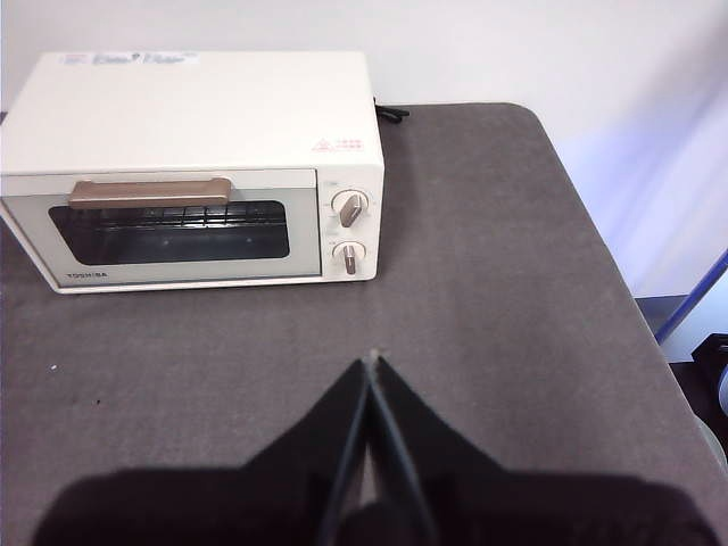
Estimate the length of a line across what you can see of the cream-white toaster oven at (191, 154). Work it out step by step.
Actual size ≈ 26.2 cm
Edge pixels: (189, 52), (194, 286)
Size in pixels = √((194 - 189)² + (286 - 52)²) = 234 px
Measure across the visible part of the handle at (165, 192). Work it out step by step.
Actual size ≈ 13.3 cm
Edge pixels: (70, 195), (230, 191)
Size in pixels = √((230 - 70)² + (195 - 191)²) = 160 px
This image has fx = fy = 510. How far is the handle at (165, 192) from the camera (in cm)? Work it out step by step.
Depth = focal length × actual size / size in pixels = 510 × 13.3 / 160 = 42.4 cm
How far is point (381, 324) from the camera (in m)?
0.603
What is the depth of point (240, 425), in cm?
51.3
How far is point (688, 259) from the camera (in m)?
1.496
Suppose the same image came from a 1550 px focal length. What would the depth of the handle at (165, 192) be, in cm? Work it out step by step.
Depth = focal length × actual size / size in pixels = 1550 × 13.3 / 160 = 128.8 cm
